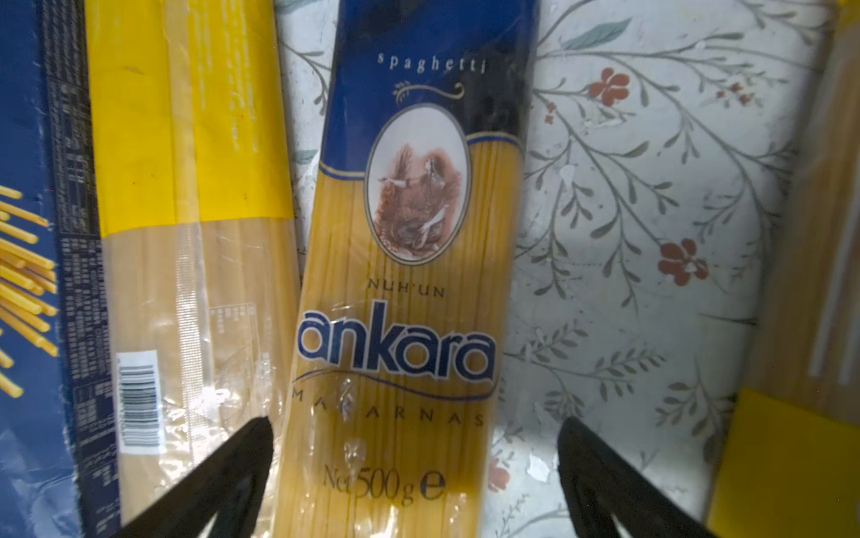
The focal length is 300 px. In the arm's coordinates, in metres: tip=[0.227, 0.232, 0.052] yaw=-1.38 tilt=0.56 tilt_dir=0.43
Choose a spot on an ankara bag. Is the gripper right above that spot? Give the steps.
Ankara bag: at (404, 279)
Spot straight below the gripper: (417, 415)
Gap right in the image ≈ -0.004 m
Gap up in the image ≈ 0.046 m
Image right, in the arm's axes = (cos(yaw), sin(yaw)) = (cos(-1.38), sin(-1.38)) = (0.190, -0.982)
Image up, in the arm's axes = (-sin(yaw), cos(yaw)) = (0.982, 0.190)
Move = gap right × image right + gap up × image up = -0.004 × (0.190, -0.982) + 0.046 × (0.982, 0.190) = (0.044, 0.013) m
Goal = tip + move = (0.227, 0.232) + (0.044, 0.013) = (0.271, 0.245) m
Distance to move = √(0.044² + 0.013²) = 0.046 m
Lined up (within 0.02 m)? 0.046 ≥ 0.02, so no
